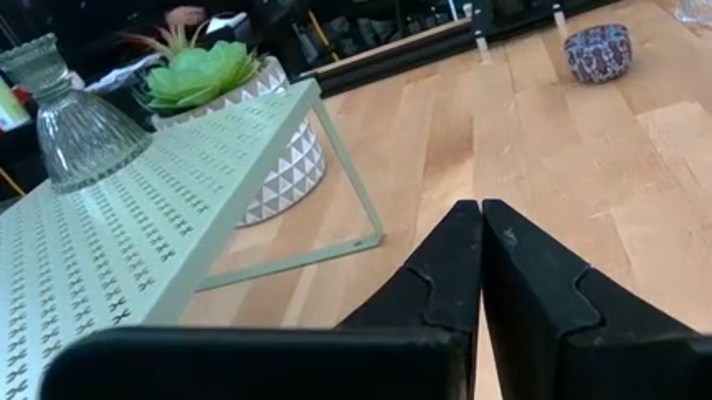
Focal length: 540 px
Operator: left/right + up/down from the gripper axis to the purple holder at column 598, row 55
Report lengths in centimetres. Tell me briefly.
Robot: It's 15.2 cm to the right and 5.2 cm down.
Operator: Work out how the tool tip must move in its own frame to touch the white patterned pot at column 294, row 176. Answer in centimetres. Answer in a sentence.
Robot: Shift 14.1 cm to the left, 16.8 cm down and 38.5 cm forward.
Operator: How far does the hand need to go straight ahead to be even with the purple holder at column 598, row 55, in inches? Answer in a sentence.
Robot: The approach-axis offset between the TCP and the purple holder at column 598, row 55 is 16.0 in.
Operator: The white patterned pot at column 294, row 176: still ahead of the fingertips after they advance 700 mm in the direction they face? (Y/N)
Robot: N
